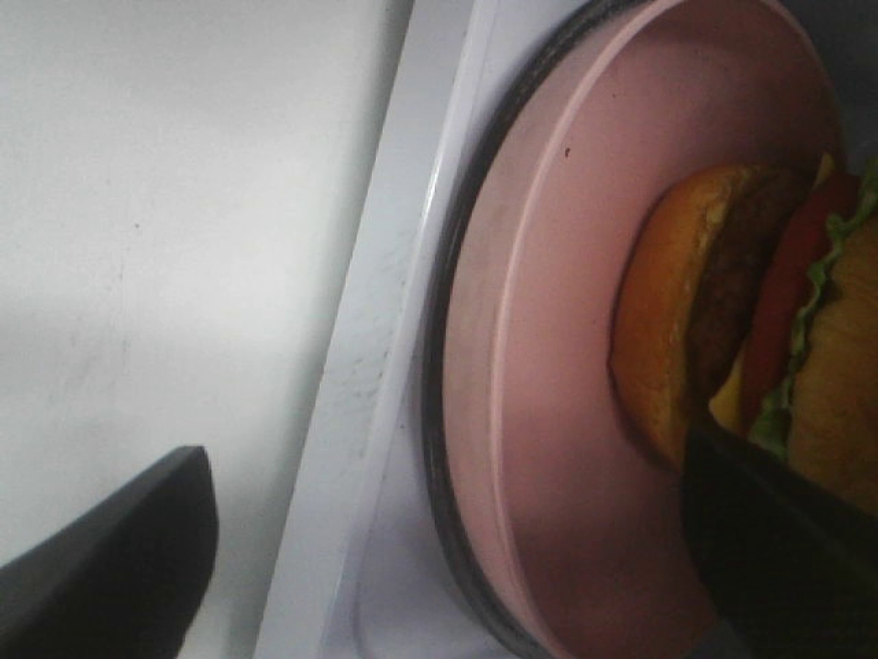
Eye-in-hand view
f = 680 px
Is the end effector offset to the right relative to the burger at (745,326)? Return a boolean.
False

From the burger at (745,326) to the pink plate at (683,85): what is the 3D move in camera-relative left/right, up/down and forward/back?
0.7 cm to the left / 7.3 cm up / 2.8 cm forward

